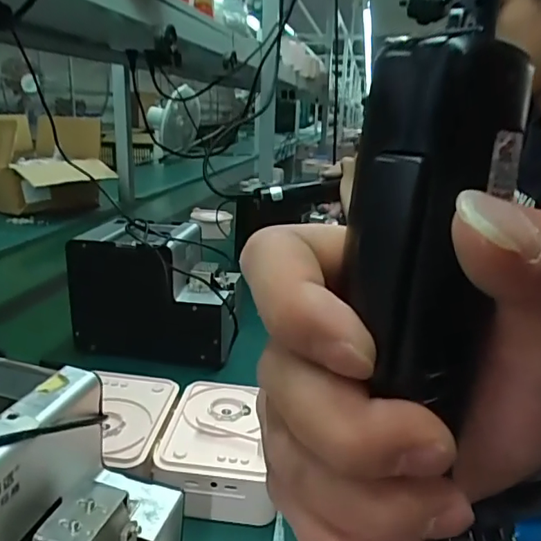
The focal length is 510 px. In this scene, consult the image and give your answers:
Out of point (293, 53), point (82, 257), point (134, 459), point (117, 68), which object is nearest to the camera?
point (134, 459)

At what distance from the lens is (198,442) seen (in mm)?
409

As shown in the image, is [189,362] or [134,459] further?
[189,362]

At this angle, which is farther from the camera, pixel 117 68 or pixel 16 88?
pixel 16 88

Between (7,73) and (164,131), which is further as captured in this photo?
(164,131)

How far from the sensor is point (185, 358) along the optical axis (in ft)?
1.950

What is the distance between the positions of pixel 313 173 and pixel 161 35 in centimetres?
177.8

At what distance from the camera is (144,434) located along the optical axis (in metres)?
0.406

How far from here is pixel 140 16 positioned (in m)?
0.642

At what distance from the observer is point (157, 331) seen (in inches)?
23.01

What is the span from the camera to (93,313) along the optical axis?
586mm

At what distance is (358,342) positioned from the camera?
11.6 cm

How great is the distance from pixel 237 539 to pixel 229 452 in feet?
0.199

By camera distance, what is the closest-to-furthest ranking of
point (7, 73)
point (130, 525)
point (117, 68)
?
point (130, 525)
point (117, 68)
point (7, 73)

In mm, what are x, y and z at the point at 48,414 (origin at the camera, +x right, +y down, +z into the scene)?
(-111, 72, 256)

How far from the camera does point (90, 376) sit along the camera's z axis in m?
0.293

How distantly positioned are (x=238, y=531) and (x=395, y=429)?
31.1 cm

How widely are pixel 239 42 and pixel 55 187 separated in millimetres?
622

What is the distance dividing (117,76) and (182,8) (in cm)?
78.5

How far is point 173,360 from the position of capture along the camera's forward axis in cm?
59.6

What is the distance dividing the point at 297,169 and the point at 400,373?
2.324m

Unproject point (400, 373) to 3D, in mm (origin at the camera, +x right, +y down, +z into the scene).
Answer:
(31, 25, 123)

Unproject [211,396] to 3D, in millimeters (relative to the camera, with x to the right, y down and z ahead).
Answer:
(-54, 114, 465)
